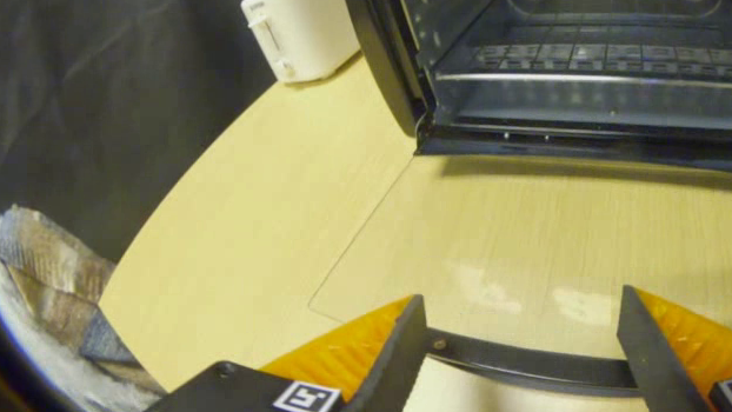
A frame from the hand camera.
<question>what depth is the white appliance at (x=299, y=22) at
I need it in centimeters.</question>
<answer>approx. 43.5 cm</answer>
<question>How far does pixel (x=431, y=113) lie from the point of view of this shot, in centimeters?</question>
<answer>approx. 27.4 cm</answer>
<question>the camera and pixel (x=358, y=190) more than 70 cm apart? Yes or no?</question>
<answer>no</answer>
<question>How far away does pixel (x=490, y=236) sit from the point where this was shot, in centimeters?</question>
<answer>approx. 23.2 cm</answer>
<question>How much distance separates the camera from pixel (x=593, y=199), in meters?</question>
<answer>approx. 0.212 m</answer>
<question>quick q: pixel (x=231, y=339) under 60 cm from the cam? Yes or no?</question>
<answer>yes</answer>
